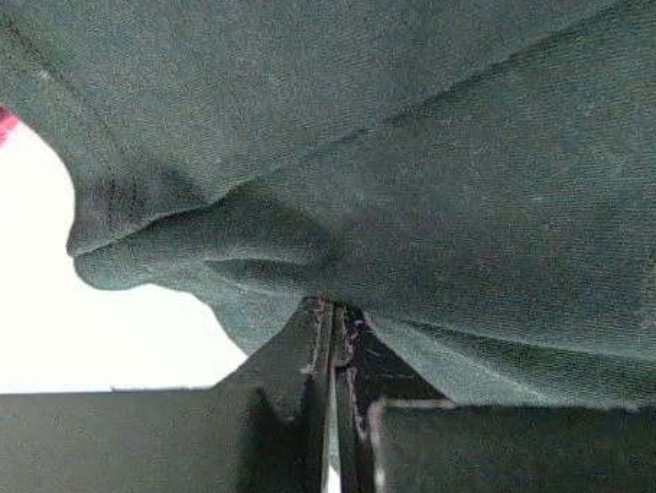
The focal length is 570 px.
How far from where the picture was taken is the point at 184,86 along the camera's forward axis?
0.395 ft

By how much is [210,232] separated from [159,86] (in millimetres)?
40

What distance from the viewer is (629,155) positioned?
87 mm

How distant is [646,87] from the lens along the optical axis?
7.9 cm

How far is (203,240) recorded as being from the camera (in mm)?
149

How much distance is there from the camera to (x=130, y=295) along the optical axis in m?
0.225

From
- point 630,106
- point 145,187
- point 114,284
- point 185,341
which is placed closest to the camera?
point 630,106

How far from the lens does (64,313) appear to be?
11.10 inches

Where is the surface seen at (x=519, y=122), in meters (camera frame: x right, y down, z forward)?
(0.032, -0.021, 0.093)

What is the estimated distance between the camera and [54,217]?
212 mm

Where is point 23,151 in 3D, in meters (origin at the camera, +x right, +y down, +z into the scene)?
(-0.102, -0.032, 0.188)

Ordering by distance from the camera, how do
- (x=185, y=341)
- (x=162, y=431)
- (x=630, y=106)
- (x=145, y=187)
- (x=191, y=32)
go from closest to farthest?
1. (x=162, y=431)
2. (x=630, y=106)
3. (x=191, y=32)
4. (x=145, y=187)
5. (x=185, y=341)

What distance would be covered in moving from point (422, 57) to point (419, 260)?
4.7cm

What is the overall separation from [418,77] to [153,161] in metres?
0.079

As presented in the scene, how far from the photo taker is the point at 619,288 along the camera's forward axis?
0.101 meters

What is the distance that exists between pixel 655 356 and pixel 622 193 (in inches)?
1.32

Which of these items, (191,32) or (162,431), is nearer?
(162,431)

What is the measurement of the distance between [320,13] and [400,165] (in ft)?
0.106

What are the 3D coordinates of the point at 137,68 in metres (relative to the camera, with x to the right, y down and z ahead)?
(-0.042, -0.039, 0.124)

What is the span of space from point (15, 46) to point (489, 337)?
130 millimetres

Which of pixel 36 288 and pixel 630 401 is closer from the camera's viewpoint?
pixel 630 401

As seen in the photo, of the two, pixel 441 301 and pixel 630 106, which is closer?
pixel 630 106

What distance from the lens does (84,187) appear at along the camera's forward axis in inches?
6.33
